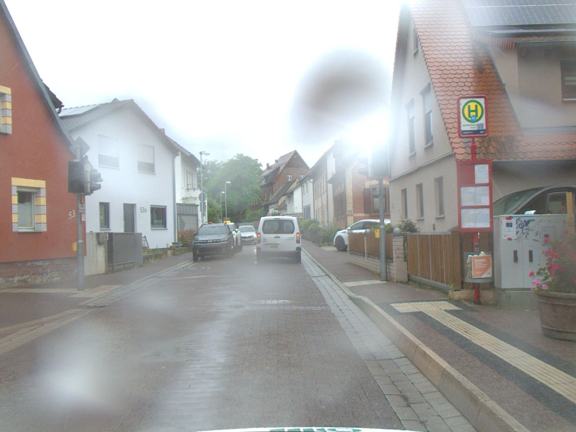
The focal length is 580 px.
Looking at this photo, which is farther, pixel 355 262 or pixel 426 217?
pixel 355 262

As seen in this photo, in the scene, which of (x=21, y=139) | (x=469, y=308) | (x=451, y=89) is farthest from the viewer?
(x=21, y=139)

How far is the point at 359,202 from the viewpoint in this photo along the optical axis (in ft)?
122

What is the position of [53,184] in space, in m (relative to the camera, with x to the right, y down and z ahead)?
(-6.81, -0.89, 16.86)

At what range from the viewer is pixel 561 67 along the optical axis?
542 inches

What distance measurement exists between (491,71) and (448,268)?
679cm

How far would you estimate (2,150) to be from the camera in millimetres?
15145

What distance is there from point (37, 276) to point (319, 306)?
9469mm

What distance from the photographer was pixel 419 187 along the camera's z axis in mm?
17883

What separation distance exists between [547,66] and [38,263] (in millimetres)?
14162

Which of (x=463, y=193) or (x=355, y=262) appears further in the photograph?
(x=355, y=262)

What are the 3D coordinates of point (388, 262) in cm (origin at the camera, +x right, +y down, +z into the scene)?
(240, 108, 1397)

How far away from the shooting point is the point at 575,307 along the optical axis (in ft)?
19.8

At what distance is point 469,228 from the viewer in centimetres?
908

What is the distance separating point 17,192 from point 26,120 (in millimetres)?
1982

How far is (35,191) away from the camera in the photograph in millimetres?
16353

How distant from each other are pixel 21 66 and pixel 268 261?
11679mm

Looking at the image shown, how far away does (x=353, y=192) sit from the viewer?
3729cm

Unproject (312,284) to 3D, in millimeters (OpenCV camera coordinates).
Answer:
(616, 1633, 14581)

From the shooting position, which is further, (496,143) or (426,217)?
(426,217)

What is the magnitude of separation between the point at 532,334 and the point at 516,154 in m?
7.37

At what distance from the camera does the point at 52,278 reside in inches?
662

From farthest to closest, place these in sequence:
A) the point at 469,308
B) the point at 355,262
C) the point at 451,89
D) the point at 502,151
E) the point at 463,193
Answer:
the point at 355,262 → the point at 451,89 → the point at 502,151 → the point at 463,193 → the point at 469,308
